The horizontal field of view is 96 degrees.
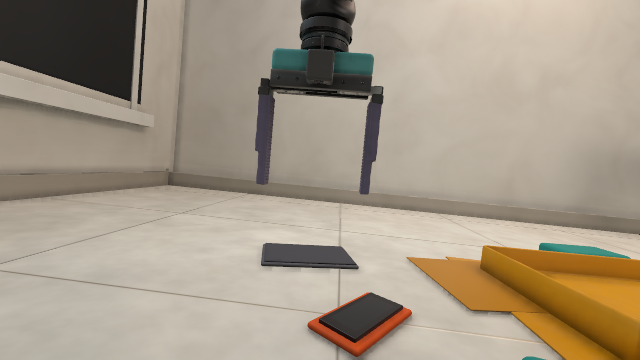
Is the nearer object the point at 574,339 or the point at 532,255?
the point at 574,339

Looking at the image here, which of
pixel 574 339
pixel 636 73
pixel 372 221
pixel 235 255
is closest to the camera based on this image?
pixel 574 339

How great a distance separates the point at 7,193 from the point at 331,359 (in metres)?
1.30

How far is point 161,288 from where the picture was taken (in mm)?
475

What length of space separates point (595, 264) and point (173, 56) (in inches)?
91.67

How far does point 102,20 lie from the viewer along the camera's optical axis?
1374mm

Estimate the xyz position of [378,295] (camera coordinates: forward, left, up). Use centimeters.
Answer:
(49.1, -10.0, -19.7)

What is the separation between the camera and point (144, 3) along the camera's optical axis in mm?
1633

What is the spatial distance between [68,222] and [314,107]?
147.8cm

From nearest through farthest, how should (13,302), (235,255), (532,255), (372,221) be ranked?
(13,302) < (235,255) < (532,255) < (372,221)

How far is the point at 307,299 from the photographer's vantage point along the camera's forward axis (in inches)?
19.12

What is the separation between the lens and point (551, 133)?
186.6 centimetres

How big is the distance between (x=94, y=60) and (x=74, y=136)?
374mm

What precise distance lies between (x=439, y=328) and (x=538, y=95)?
203.8 cm

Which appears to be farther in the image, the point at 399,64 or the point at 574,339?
the point at 399,64

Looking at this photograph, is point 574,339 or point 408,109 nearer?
point 574,339

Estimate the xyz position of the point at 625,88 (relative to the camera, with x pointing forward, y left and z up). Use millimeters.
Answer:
(1821, -1931, 578)

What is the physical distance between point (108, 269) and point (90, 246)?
164 millimetres

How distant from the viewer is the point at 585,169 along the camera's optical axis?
1859 mm

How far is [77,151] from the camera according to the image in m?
1.31

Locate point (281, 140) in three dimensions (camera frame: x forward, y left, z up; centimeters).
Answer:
(200.2, 26.8, 27.4)

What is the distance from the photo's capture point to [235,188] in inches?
75.08

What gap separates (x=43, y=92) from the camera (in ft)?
3.56
